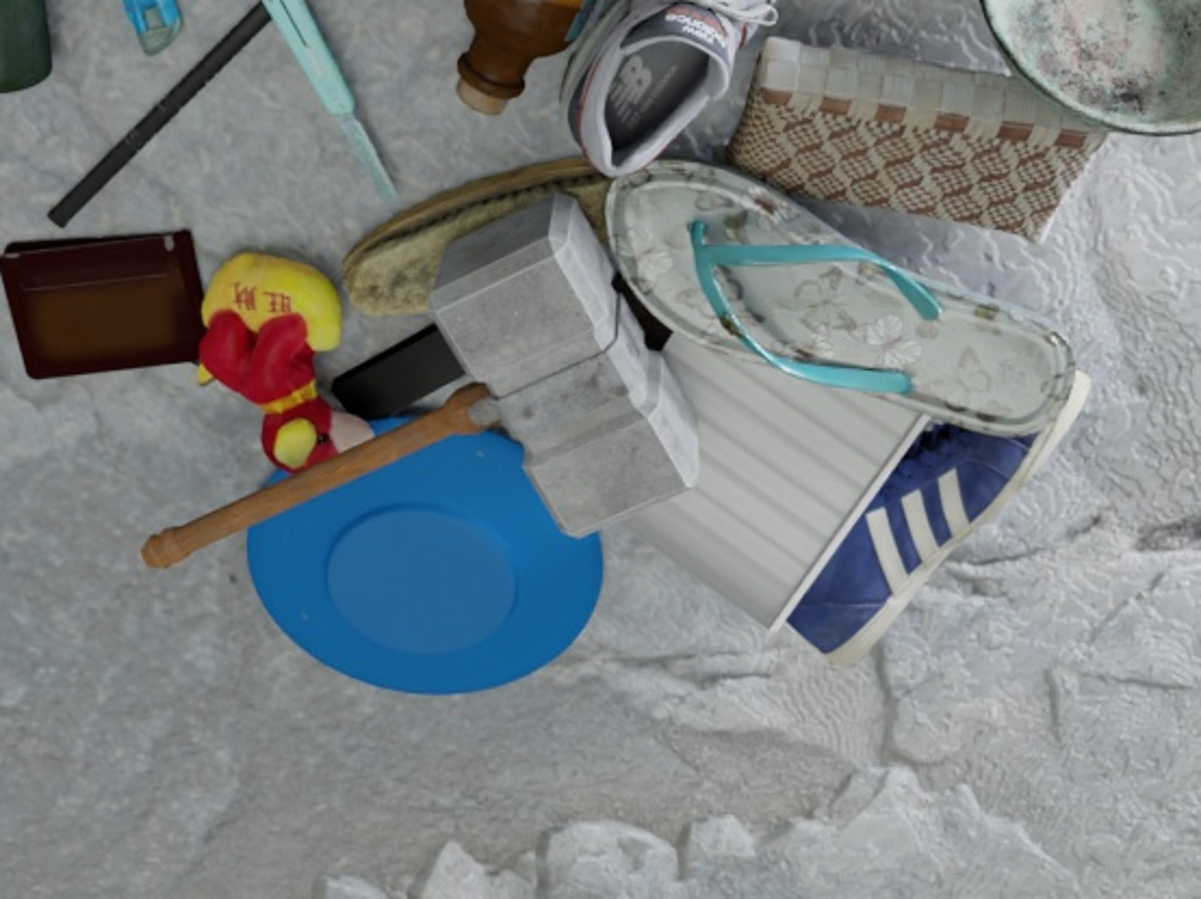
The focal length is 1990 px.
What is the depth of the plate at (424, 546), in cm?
123.8
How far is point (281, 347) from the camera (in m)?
1.128
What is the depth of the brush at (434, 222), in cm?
112.0
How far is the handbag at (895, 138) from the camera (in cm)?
104.8
